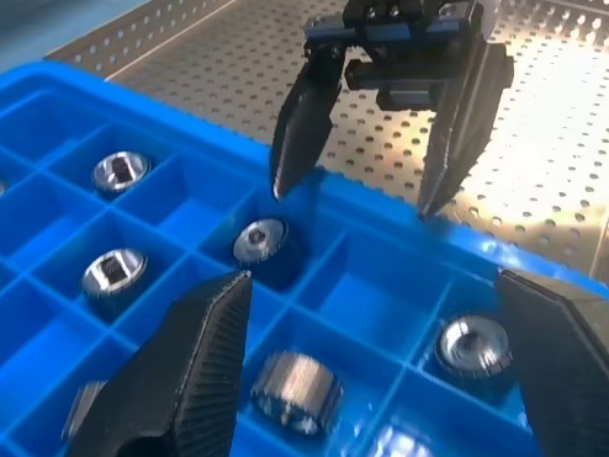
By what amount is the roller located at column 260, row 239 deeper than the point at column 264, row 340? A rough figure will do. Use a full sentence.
Subtracting the depth of the point at column 264, row 340 from that of the roller located at column 260, row 239 gives 4 cm.
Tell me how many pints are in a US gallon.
There are 8 pints in a US gallon.
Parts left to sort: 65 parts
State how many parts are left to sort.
There are 65 parts left to sort.
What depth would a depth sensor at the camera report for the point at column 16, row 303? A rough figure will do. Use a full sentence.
Relative to the camera, the point at column 16, row 303 sits at a depth of 22 cm.
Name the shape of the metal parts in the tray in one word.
Cylindrical
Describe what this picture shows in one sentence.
A black robotic gripper hovers over a blue divided tray holding several shiny metal cylindrical parts, with a perforated metal surface behind it.
